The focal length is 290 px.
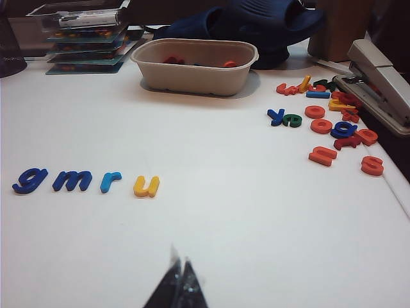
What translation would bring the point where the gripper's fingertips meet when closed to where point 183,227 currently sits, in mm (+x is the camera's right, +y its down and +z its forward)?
(-12, 26, 151)

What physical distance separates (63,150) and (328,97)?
0.354 metres

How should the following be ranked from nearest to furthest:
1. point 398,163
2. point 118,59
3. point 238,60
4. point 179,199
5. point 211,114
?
point 179,199 < point 398,163 < point 211,114 < point 238,60 < point 118,59

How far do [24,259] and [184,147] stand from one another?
0.599ft

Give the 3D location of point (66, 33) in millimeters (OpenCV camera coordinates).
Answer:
(-264, -222, 543)

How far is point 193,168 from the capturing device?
307 millimetres

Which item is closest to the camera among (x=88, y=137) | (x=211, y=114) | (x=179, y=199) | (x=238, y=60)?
(x=179, y=199)

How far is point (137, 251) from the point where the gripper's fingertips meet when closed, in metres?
0.148

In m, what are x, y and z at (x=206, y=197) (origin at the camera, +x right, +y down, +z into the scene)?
(-0.002, 0.042, 0.274)

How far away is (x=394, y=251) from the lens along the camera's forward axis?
22.2 centimetres

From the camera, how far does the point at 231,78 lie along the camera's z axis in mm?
401

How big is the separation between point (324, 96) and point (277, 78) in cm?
8.9

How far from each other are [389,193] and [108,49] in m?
0.485

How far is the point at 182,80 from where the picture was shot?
0.422 meters

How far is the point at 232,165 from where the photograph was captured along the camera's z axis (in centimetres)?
30.8

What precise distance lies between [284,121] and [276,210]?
147mm

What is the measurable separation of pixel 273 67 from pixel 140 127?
265mm

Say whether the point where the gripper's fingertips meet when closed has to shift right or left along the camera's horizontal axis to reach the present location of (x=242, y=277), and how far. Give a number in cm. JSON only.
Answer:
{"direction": "right", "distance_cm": 3.3}

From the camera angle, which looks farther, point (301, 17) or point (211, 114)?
point (301, 17)

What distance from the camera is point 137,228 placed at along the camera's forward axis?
0.248 meters

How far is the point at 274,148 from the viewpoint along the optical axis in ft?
1.082

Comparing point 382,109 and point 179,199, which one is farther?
point 382,109

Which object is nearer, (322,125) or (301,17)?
(322,125)

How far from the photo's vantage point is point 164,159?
1.049 feet

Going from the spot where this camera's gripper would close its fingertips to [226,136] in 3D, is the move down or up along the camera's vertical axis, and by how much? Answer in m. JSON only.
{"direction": "up", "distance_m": 0.057}

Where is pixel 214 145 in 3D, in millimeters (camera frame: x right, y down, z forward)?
(7, -9, 338)

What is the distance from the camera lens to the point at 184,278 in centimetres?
8.5
